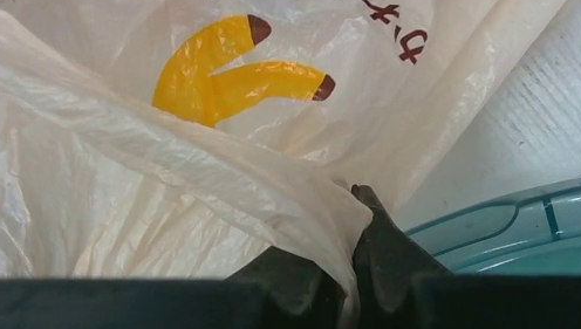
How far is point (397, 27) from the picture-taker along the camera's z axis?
201 millimetres

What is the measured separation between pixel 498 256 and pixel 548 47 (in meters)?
0.123

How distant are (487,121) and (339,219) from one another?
0.564ft

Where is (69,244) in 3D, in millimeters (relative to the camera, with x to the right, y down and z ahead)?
(-110, 40, 275)

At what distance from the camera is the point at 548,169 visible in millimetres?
242

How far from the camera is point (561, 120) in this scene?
9.38 inches

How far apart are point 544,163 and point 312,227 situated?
0.187 metres

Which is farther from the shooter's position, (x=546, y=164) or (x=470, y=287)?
(x=546, y=164)

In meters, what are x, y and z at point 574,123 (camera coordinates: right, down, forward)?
(0.141, -0.020, 0.236)

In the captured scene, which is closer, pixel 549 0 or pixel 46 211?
pixel 549 0

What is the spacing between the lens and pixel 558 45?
23.6 cm

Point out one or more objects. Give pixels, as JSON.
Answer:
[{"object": "film", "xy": [310, 205]}]

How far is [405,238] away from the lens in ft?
0.324

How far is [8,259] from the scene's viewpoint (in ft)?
0.912

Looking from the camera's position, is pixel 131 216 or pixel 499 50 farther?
pixel 131 216

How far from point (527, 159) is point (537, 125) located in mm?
18

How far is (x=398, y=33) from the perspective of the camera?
0.200 meters

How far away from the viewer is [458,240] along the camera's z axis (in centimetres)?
18.4
